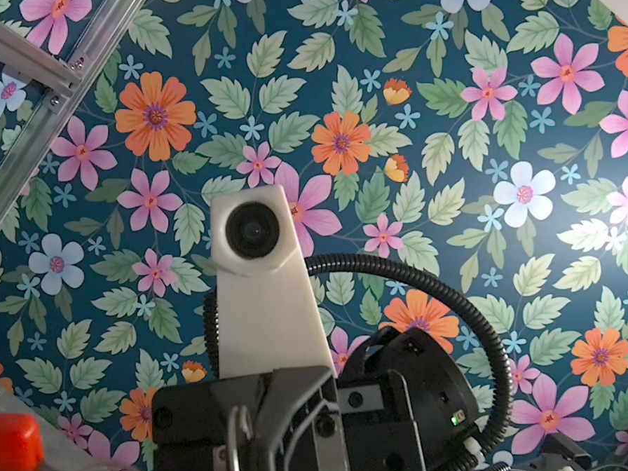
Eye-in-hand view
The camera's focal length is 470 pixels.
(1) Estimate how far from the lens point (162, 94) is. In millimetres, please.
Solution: About 666 mm.
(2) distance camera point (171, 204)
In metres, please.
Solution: Maybe 0.682 m.
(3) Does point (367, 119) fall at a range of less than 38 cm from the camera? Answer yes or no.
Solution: No.
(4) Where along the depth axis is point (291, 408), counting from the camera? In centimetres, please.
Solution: The depth is 14.3 cm.
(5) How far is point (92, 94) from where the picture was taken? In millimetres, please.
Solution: It's about 652 mm away.
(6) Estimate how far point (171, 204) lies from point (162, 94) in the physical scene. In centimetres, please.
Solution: About 15.0 cm apart.
